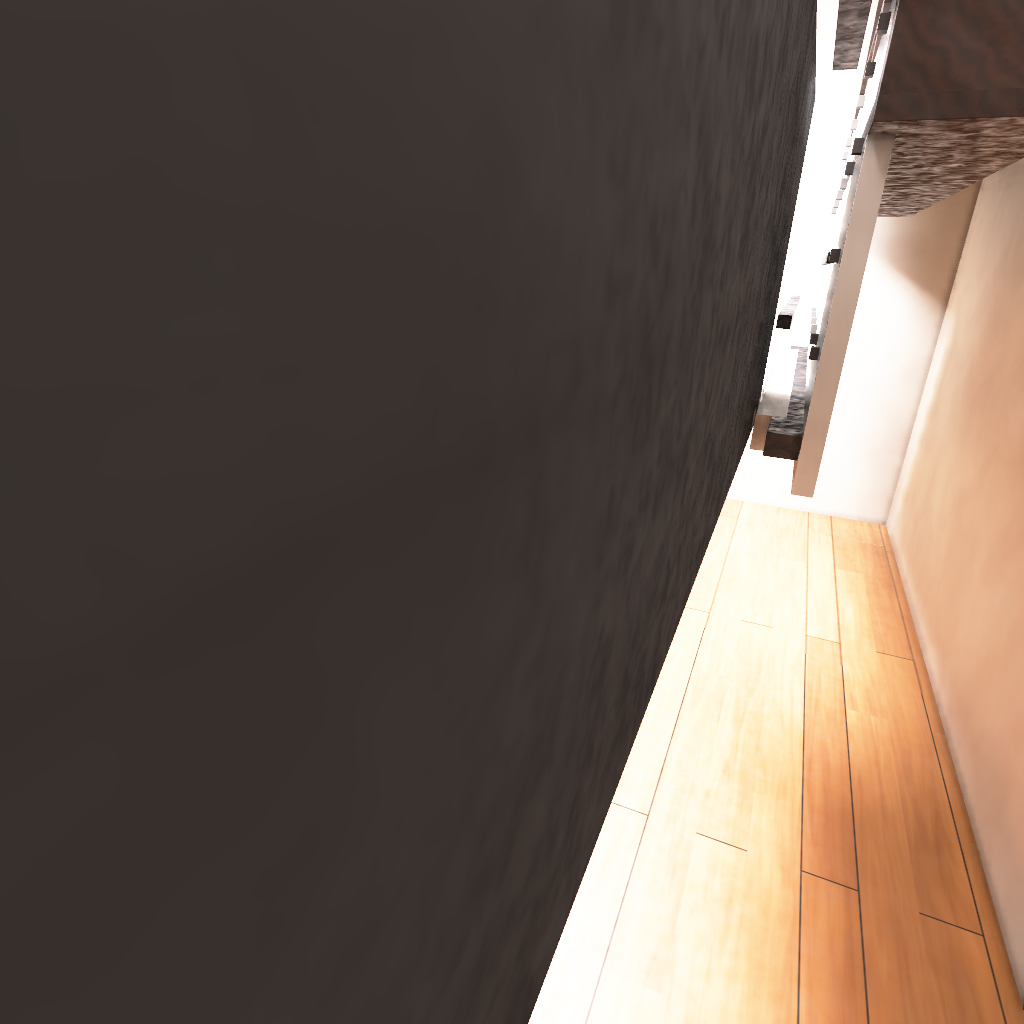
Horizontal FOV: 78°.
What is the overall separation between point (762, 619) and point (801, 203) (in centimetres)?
230.3

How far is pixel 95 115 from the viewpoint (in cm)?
7.3

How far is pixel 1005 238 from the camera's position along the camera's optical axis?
2.53 meters

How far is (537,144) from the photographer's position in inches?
7.21

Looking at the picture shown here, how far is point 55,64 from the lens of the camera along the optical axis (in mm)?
69

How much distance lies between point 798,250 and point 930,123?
263.3 cm

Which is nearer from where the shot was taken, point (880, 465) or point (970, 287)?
point (970, 287)

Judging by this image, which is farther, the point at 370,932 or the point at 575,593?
the point at 575,593

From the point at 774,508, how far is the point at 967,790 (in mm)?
2342

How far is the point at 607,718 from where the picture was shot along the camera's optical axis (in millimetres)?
476

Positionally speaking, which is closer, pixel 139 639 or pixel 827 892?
pixel 139 639

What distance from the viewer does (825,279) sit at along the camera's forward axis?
7.774 ft

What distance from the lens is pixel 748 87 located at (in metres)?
0.55

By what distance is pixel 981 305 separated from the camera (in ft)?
8.81

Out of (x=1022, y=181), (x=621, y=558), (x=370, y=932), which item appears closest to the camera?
(x=370, y=932)

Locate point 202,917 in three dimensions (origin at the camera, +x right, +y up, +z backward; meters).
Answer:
(-0.056, -0.073, -0.114)

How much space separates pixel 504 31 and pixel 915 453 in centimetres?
388.9

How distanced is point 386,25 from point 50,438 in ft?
0.31

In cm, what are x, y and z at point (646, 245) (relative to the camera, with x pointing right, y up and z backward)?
(6.8, 13.5, -32.2)

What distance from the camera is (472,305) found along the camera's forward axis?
165 mm

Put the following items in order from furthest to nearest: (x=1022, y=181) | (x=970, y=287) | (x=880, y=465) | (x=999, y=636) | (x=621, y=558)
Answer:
(x=880, y=465) > (x=970, y=287) > (x=1022, y=181) > (x=999, y=636) > (x=621, y=558)

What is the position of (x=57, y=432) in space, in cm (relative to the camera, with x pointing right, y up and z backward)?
(-5.4, 1.0, -7.6)

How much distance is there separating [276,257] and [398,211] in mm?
37
